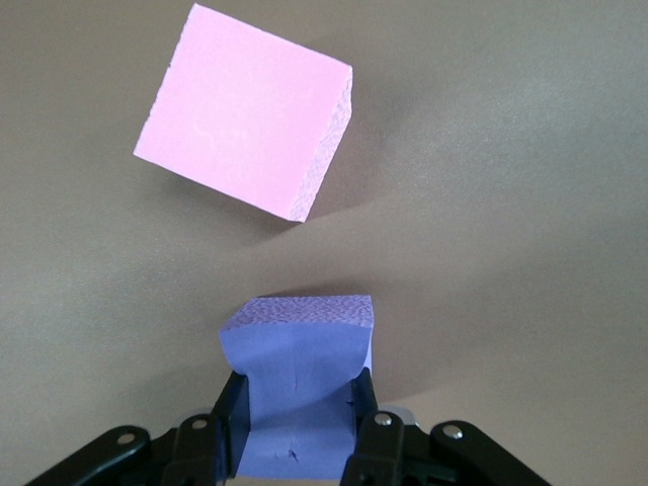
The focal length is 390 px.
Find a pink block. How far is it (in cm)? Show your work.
Position in the image: (248, 120)
Edges: (219, 190), (280, 38)
Apparent size = sqrt((280 - 219)^2 + (190 - 38)^2) = 164 px
Real size: about 5.8 cm
Depth = focal length * real size / apparent size = 390 * 5.8 / 164 = 13.8 cm
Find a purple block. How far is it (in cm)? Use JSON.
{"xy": [300, 348], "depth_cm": 14.3}
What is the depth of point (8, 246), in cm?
20.7
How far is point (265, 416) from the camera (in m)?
0.146
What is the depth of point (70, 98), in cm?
20.2
